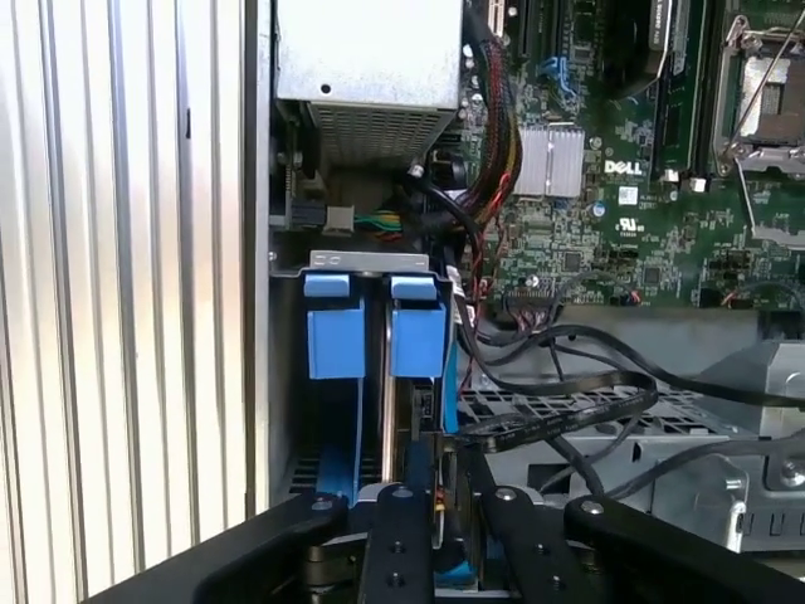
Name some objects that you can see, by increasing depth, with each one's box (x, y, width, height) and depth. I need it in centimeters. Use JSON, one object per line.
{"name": "silver heat sink", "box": [277, 0, 186, 166], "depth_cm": 16.7}
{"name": "black cable", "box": [455, 297, 203, 156], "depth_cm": 18.8}
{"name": "black cable", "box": [606, 430, 199, 70], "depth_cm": 23.5}
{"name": "multicolored wire bundle", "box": [355, 210, 47, 30], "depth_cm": 25.6}
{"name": "multicolored wire bundle", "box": [409, 10, 113, 292], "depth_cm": 26.2}
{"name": "black cable", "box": [540, 414, 101, 79], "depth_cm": 26.8}
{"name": "silver heat sink", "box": [513, 126, 72, 72], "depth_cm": 31.6}
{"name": "black cable", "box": [477, 328, 55, 21], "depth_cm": 33.0}
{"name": "black cable", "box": [459, 331, 76, 36], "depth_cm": 33.3}
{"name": "black cable", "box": [547, 271, 82, 55], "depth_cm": 33.7}
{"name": "green motherboard", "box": [462, 0, 343, 307], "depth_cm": 34.1}

